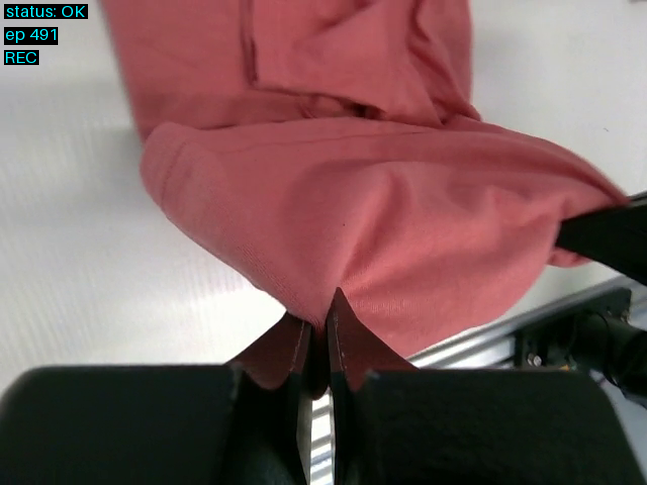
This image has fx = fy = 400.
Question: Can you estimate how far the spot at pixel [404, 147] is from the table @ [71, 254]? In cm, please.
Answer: 21.0 centimeters

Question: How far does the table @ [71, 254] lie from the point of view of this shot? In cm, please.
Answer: 23.2 centimeters

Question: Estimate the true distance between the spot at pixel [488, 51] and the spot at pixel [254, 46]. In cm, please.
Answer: 20.3 centimeters

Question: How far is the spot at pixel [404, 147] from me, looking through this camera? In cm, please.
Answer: 24.8 centimeters

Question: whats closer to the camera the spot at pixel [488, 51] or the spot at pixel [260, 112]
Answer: The spot at pixel [260, 112]

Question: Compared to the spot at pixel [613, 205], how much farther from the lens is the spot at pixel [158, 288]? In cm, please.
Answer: 4.1 centimeters

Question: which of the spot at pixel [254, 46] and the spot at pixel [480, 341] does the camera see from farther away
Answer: The spot at pixel [480, 341]

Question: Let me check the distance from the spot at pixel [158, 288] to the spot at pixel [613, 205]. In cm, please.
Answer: 27.5 centimeters

